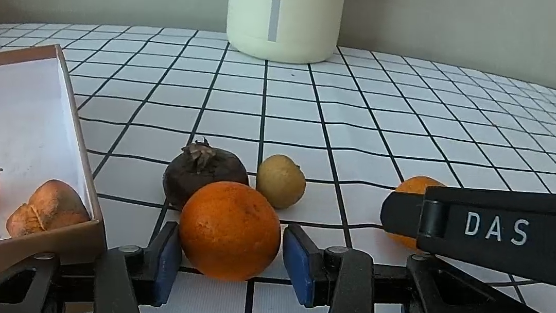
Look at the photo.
Depth comparison between the shallow brown box at (7,106) and the large orange at (230,227): which is farther?
the shallow brown box
Determine whether the large orange at (230,227) is wider than 0.02 m.
yes
